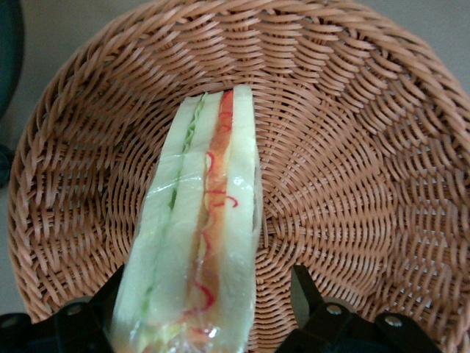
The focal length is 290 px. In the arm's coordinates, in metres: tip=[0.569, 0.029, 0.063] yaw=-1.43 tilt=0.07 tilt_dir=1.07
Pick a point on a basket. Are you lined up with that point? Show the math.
Basket: at (363, 115)
Spot straight below the gripper: (223, 244)
Error right in the picture ≈ 0.095 m
Error up in the picture ≈ 0.090 m
Picture right, in the arm's axes = (cos(yaw), sin(yaw)) = (cos(-1.43), sin(-1.43)) = (0.140, -0.990)
Picture up, in the arm's axes = (-sin(yaw), cos(yaw)) = (0.990, 0.140)
Move = error right × picture right + error up × picture up = 0.095 × (0.140, -0.990) + 0.090 × (0.990, 0.140) = (0.102, -0.081) m
Target = tip + move = (0.569, 0.029) + (0.102, -0.081) = (0.671, -0.052) m
Distance to move = √(0.102² + (-0.081)²) = 0.130 m
Lined up (within 0.02 m)? 0.130 ≥ 0.02, so no
